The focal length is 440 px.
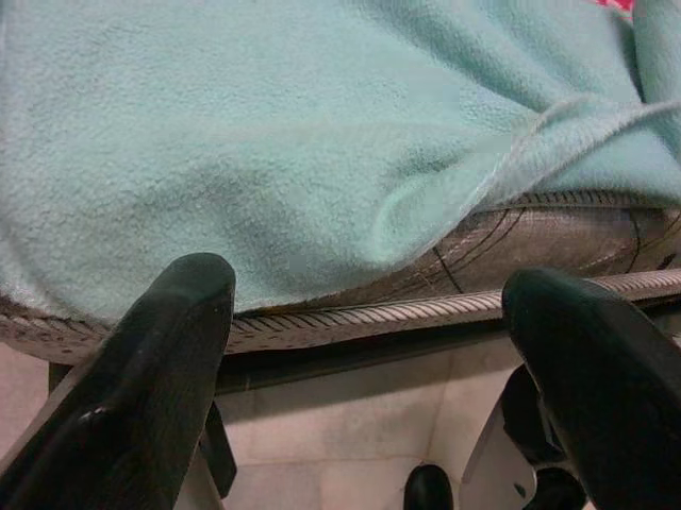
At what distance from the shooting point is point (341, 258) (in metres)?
0.127

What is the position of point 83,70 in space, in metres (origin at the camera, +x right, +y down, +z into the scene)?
(-0.072, -0.051, 0.119)

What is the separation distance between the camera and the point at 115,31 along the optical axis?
128 mm

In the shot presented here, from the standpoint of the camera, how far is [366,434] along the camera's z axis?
2.017 feet

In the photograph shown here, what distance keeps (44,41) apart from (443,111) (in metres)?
0.131

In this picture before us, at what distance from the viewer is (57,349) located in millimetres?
140

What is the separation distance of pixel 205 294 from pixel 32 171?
0.212 feet

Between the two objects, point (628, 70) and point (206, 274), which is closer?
point (206, 274)

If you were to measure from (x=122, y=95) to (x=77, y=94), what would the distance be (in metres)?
0.011

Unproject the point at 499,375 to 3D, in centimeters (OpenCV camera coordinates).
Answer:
(26.6, 20.7, 72.7)

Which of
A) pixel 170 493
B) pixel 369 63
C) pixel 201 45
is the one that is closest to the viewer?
pixel 170 493

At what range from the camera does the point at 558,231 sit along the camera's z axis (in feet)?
0.699

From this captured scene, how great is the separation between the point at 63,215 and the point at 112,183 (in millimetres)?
14

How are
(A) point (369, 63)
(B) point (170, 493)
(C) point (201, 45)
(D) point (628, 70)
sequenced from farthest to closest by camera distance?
(D) point (628, 70)
(A) point (369, 63)
(C) point (201, 45)
(B) point (170, 493)

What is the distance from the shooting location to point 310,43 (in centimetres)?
15.6

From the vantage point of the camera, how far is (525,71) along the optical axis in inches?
7.70

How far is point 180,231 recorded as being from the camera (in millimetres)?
116

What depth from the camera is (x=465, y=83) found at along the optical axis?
179 mm

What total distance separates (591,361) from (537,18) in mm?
217

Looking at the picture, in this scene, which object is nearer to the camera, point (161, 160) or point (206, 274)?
point (206, 274)

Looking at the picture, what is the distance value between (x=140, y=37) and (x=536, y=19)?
195 mm

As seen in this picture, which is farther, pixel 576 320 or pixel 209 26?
pixel 209 26

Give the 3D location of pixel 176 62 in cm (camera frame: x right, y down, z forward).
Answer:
(-5.1, -5.9, 13.1)
